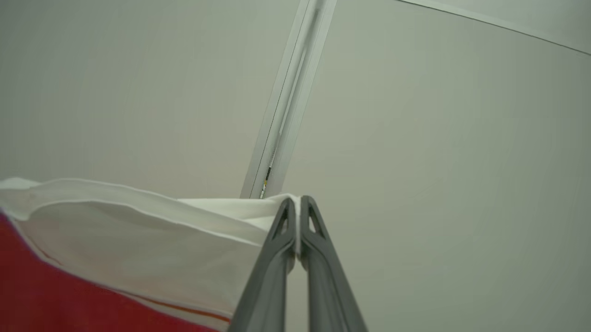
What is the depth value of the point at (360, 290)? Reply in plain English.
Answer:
The point at (360, 290) appears at a camera distance of 421 millimeters.
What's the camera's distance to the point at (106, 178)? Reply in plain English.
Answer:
The distance from the camera to the point at (106, 178) is 453 millimeters.
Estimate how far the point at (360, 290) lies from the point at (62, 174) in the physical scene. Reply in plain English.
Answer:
Taking depth into account, the point at (62, 174) and the point at (360, 290) are 639 millimeters apart.
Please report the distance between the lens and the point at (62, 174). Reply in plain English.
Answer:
The camera sees the point at (62, 174) at a depth of 455 millimeters.
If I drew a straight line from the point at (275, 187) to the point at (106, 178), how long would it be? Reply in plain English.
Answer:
A straight line from the point at (275, 187) to the point at (106, 178) would be 341 millimeters long.
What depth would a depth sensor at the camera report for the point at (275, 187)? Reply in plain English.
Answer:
The estimated depth of the point at (275, 187) from the camera is 447 millimeters.
